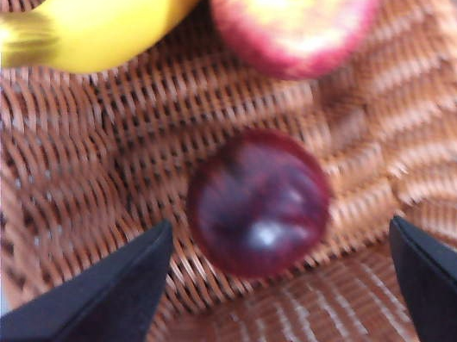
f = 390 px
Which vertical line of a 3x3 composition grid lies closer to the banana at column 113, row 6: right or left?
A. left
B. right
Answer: A. left
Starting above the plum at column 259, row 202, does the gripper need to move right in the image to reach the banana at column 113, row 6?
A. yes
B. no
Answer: B. no
